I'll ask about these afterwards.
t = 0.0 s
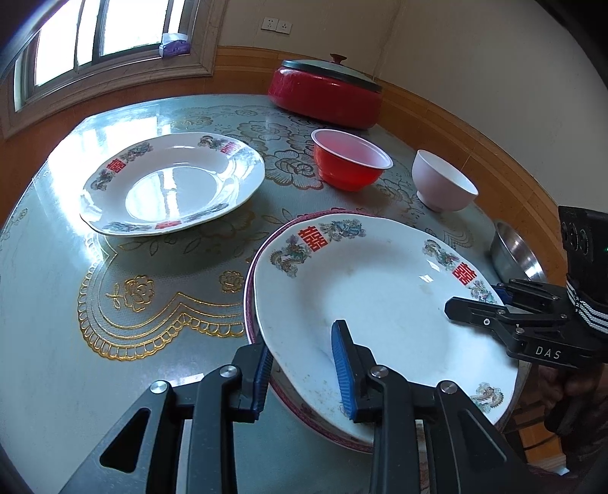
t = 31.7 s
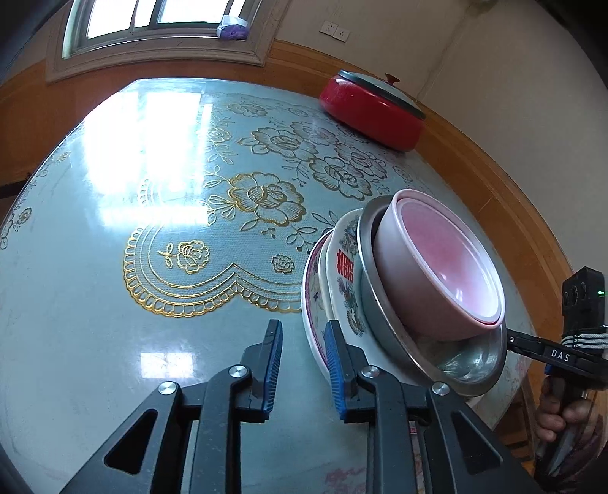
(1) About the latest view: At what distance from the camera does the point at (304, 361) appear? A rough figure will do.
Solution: The camera is 16 centimeters from the point at (304, 361).
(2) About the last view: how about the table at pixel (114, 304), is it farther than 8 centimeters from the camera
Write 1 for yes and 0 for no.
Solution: 1
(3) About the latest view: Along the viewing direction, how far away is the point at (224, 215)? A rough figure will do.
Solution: 22 centimeters or so.
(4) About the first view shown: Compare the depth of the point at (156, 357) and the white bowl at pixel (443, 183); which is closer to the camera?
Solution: Going with the point at (156, 357).
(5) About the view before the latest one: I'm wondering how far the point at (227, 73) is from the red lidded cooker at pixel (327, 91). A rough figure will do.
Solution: Roughly 90 centimeters in a straight line.
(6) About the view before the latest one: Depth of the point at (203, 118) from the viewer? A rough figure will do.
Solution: Looks like 39 centimeters.
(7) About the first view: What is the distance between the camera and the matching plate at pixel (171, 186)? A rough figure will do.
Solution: 22 centimeters.
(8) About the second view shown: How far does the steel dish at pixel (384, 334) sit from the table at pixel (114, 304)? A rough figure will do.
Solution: Somewhere around 18 centimeters.
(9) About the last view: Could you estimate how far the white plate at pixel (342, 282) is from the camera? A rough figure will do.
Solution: Somewhere near 14 centimeters.
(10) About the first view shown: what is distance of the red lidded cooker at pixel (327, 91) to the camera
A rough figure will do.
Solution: Looks like 44 centimeters.
